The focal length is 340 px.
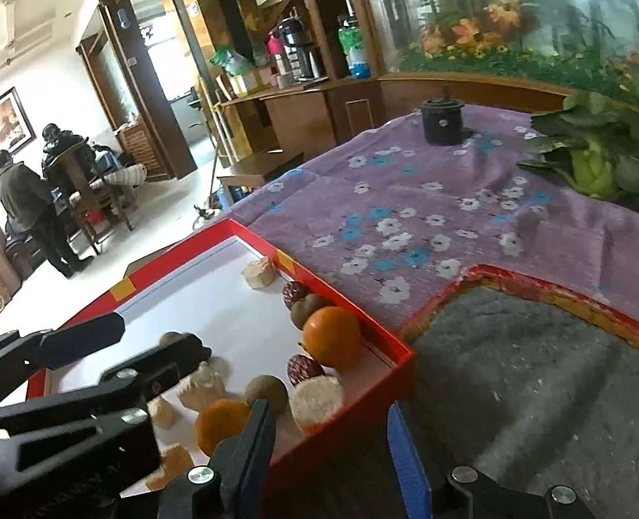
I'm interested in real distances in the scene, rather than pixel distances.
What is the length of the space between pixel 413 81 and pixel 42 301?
3294mm

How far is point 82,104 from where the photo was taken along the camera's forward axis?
3407 mm

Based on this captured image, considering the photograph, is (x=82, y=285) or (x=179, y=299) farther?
(x=82, y=285)

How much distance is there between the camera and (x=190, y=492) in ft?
0.194

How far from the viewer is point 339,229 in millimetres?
326

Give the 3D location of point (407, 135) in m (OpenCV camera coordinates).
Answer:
(0.135, -0.201, 0.500)

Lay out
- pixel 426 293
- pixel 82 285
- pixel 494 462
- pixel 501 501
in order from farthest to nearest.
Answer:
1. pixel 82 285
2. pixel 426 293
3. pixel 494 462
4. pixel 501 501

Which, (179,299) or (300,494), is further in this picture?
(179,299)

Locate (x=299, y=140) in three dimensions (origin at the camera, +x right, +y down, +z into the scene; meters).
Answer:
(-0.101, -0.613, 1.665)

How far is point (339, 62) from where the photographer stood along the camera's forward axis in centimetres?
141.0

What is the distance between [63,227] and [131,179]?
2.504ft

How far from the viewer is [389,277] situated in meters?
0.254

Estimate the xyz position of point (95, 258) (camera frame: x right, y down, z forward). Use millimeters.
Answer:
(-1999, -106, 2579)

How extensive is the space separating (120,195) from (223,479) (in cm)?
363.8

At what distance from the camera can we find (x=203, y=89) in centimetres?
188.4

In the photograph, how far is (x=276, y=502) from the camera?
5.18 inches

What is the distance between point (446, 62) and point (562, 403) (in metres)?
1.368

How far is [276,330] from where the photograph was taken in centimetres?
22.7

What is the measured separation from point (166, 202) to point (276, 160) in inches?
78.24

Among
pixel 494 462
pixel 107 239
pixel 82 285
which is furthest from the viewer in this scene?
pixel 107 239

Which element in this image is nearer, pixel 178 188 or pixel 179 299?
pixel 179 299

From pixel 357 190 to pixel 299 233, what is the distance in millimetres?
93

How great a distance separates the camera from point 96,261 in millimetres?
2513
